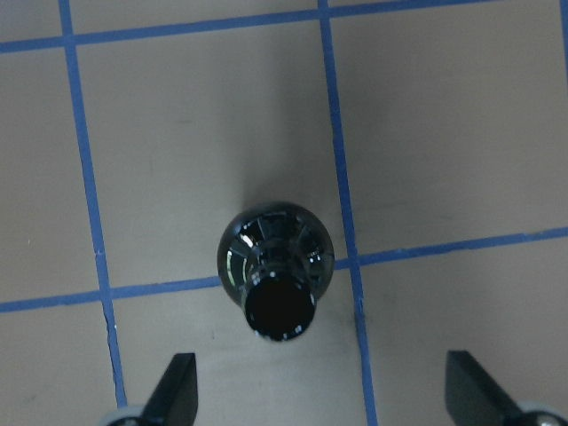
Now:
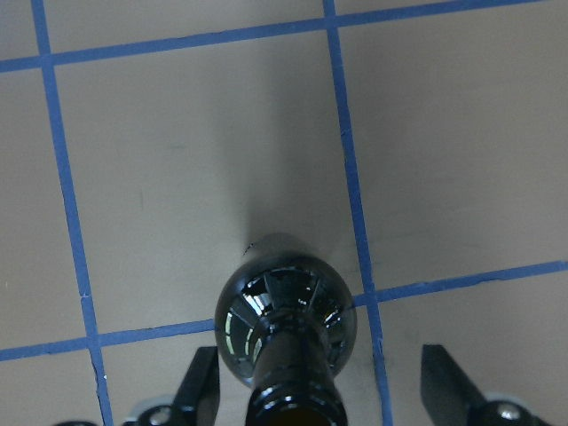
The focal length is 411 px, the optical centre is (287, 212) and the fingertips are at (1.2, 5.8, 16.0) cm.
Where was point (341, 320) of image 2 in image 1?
[320, 260]
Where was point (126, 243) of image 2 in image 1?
[137, 207]
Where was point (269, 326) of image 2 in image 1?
[260, 253]
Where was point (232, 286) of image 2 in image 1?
[230, 230]
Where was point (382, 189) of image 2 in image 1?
[366, 164]
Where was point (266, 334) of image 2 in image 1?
[258, 260]
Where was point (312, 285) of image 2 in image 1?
[299, 228]
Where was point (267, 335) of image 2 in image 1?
[259, 261]
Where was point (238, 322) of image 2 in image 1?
[236, 259]
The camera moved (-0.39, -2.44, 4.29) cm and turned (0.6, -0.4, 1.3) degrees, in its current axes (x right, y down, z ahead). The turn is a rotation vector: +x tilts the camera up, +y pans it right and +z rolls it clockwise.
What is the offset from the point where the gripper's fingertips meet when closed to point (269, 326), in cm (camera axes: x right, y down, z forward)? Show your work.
Same point in image 1: (260, 253)
Lens distortion: small
Without the rotation = (260, 253) rotated by (-0.6, 0.4, -1.3) degrees = (264, 258)
Parallax in y = 258 - 326 = -68 px
Pixels from centre = 258 - 212 = 46 px
Depth = (focal length * move down - pixels from centre * move ahead) / parallax = (411 * (-2.44) - 46 * 4.29) / (-68) = (-1002.84 - 197.34) / (-68) = -1200.18 / (-68) = 17.6 cm
Right of the camera = (x - centre x) * depth / focal length = (269 - 287) * 17.6 / 411 = -0.8 cm
Down from the camera = (y - centre y) * depth / focal length = (326 - 212) * 17.6 / 411 = 4.9 cm
Offset = (right, down, depth) - fingertips = (-0.8, 4.9, 17.6) - (1.2, 5.8, 16.0) = (-2.0, -0.9, 1.6) cm
Between the fingers? no
